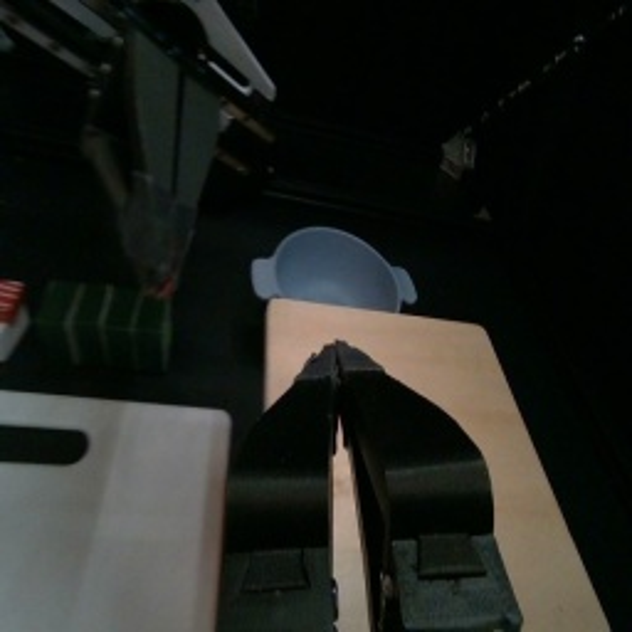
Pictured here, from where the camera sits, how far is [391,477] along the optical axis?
0.245ft

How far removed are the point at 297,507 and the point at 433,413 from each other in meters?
0.038

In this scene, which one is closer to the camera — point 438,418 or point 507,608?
point 507,608

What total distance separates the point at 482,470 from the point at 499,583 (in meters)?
0.015

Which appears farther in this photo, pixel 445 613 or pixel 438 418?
pixel 438 418

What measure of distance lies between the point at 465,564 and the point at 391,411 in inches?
1.17

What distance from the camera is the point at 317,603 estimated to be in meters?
0.066

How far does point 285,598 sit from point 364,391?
4.6cm

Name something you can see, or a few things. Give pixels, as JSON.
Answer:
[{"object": "bowl", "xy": [334, 270]}]

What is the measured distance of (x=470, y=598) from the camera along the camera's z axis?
0.066 meters

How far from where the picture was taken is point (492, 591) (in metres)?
0.066

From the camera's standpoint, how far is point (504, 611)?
6.4cm

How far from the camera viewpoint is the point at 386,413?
0.091 metres

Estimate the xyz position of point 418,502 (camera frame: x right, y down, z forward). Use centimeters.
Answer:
(1.9, 2.6, 7.1)

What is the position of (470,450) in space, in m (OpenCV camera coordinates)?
(0.031, 0.020, 0.077)

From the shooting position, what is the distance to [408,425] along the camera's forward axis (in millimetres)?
86

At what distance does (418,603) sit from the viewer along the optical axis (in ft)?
0.215
